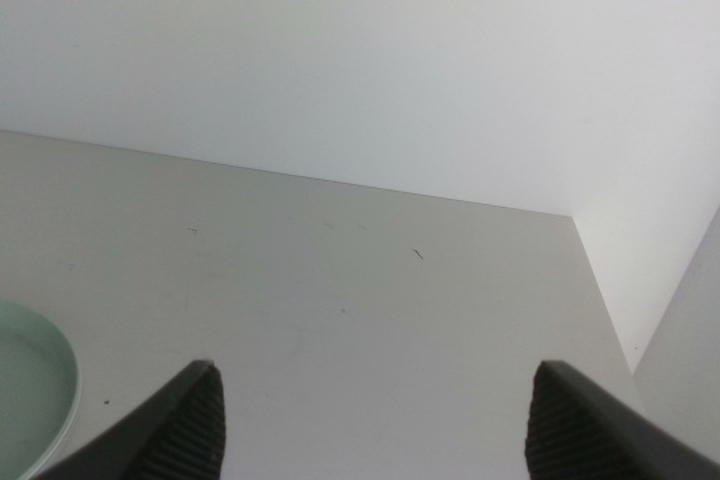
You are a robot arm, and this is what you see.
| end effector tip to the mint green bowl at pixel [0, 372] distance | 37 centimeters |
